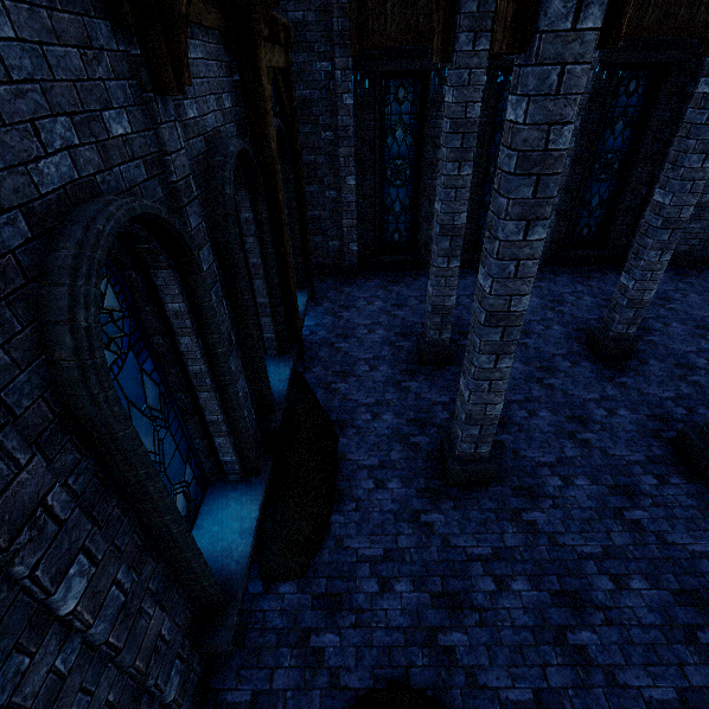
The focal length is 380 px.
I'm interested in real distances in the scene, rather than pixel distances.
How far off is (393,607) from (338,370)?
4762 mm

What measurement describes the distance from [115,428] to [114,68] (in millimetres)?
2691

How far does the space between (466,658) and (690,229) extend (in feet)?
44.9

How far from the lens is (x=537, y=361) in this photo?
8.58 m

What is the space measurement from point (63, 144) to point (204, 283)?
1.59m

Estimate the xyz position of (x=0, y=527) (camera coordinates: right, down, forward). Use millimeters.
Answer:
(-1710, 832, 1862)

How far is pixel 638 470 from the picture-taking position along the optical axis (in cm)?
622

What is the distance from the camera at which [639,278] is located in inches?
290

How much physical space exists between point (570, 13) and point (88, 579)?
5.15 metres

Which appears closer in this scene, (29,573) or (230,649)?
(29,573)

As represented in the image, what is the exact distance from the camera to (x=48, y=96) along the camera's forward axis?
2.24m

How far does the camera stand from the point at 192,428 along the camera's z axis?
482cm

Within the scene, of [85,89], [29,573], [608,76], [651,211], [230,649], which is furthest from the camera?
[608,76]

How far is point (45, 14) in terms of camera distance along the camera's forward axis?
7.29ft

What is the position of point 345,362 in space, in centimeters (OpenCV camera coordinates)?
(-20, 17, 877)

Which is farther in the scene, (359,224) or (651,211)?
(359,224)

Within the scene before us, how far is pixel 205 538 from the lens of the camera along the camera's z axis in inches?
191

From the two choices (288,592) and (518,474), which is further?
(518,474)

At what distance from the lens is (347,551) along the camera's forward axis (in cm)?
534

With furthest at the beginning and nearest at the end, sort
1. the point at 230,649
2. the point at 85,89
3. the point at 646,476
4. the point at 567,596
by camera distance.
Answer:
1. the point at 646,476
2. the point at 567,596
3. the point at 230,649
4. the point at 85,89

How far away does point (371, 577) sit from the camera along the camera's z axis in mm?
5057

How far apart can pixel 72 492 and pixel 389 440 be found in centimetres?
513

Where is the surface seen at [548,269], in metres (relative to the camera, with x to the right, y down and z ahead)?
(6.38, -2.80, 12.39)
